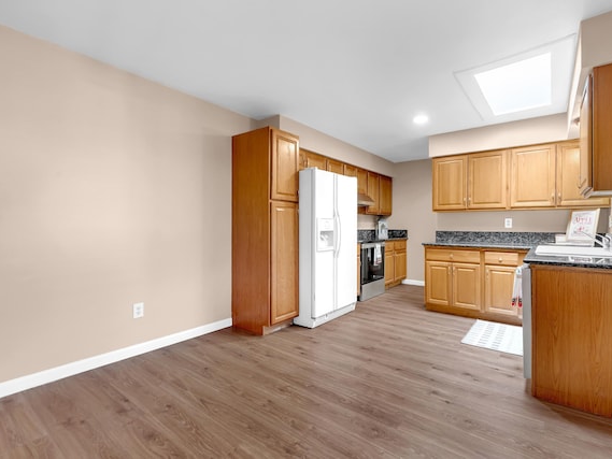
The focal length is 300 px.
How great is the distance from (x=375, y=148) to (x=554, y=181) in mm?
2566

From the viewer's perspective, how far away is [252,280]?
11.2 ft

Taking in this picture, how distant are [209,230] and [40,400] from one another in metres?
1.87

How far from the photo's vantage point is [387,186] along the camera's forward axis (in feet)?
20.1

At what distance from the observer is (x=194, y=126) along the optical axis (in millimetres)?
3253

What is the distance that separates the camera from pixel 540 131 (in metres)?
3.67

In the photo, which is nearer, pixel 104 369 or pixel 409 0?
pixel 409 0

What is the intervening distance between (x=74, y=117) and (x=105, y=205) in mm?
719

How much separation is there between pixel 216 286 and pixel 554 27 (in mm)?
3692

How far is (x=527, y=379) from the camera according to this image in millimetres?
2224

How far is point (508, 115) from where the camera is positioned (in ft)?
11.9

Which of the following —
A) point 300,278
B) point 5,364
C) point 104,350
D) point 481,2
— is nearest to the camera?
point 481,2

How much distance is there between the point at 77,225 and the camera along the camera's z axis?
97.7 inches

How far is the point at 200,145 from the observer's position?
332 cm

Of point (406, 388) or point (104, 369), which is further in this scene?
point (104, 369)

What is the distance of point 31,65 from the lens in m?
2.29

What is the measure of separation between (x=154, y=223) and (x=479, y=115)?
3.85 m

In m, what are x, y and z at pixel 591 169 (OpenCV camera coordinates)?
(1.97, -0.42, 2.03)

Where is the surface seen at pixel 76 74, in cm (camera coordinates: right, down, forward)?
(-182, -124, 249)

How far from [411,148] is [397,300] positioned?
8.47 feet

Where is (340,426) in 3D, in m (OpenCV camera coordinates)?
(0.20, 1.14, 1.76)

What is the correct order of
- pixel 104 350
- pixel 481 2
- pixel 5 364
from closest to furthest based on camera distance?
pixel 481 2 < pixel 5 364 < pixel 104 350
